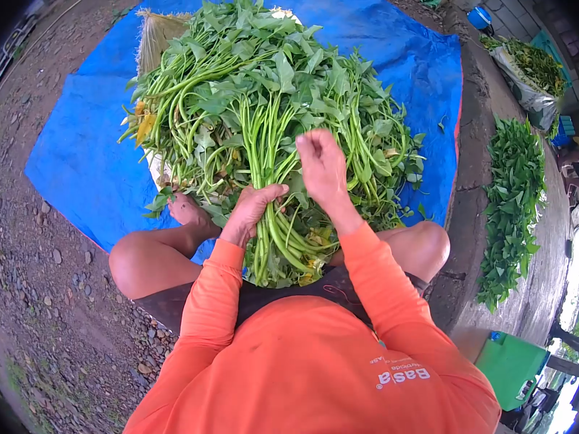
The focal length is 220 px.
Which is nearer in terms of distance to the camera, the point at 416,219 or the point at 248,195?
the point at 248,195

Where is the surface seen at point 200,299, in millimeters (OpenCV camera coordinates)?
(-153, 141, 344)

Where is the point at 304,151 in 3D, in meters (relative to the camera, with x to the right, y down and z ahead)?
(0.025, -0.108, 0.356)

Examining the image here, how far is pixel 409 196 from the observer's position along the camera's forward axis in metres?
0.859

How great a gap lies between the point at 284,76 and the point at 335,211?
0.308m

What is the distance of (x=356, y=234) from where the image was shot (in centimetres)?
35.8

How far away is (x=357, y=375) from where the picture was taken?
187mm

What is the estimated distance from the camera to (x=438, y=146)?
2.937 ft

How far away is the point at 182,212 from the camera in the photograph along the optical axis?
27.66 inches

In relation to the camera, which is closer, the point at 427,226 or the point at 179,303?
the point at 179,303

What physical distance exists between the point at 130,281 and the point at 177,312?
10.3 cm

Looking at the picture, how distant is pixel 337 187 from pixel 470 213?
2.538ft

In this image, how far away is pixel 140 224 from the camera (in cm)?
70.7

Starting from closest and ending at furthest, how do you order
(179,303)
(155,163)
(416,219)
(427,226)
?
(179,303)
(427,226)
(155,163)
(416,219)

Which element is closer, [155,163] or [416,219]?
[155,163]

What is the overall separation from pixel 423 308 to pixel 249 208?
364 millimetres

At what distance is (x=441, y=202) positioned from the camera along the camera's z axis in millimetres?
879

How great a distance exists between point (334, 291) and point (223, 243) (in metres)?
0.263

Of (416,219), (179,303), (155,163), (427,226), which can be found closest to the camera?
(179,303)

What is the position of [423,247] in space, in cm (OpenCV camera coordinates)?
(29.0, 6.4, 41.5)

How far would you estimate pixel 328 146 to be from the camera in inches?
13.70

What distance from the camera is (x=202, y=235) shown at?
2.089 feet

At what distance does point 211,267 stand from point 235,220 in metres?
0.101
